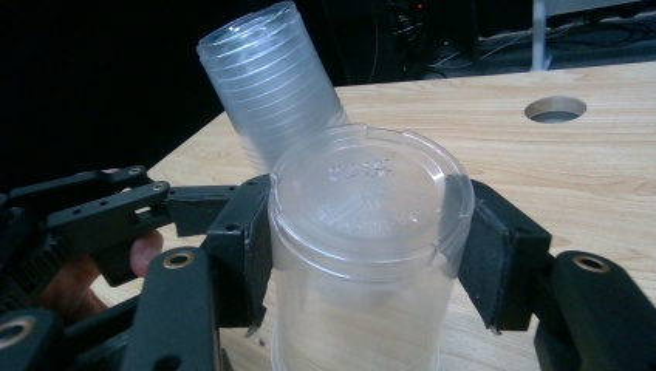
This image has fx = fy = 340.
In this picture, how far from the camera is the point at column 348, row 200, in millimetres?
83 millimetres
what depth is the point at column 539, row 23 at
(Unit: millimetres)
1374 millimetres
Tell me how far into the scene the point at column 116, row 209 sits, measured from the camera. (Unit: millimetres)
146 millimetres
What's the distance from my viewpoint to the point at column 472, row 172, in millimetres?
296 millimetres
